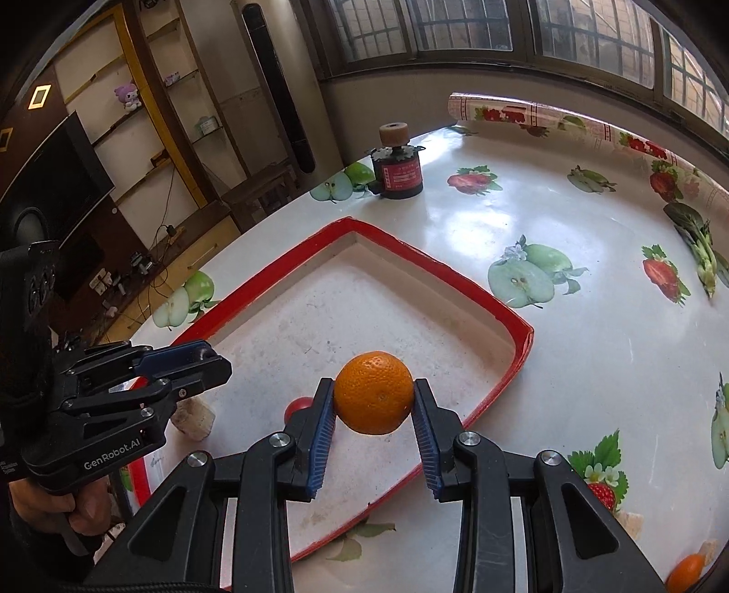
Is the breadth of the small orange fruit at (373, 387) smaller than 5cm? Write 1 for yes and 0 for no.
1
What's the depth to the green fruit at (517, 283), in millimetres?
That's 210mm.
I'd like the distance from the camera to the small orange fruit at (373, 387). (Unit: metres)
It's 0.105m away.
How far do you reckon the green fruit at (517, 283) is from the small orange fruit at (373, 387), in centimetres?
I get 16.9cm.
